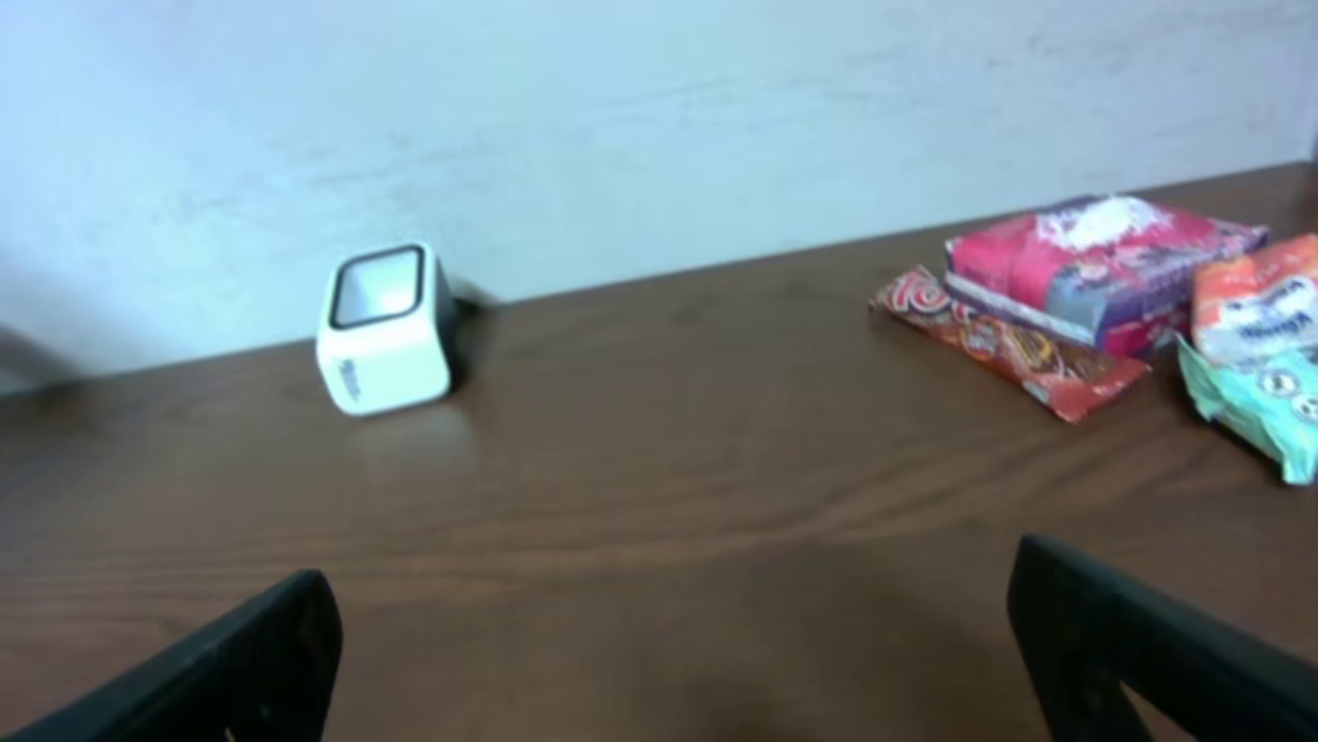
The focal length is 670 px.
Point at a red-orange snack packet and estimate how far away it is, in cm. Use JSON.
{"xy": [1073, 378], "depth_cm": 35.5}
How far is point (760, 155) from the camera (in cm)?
56.4
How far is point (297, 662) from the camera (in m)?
0.084
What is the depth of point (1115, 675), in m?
0.075
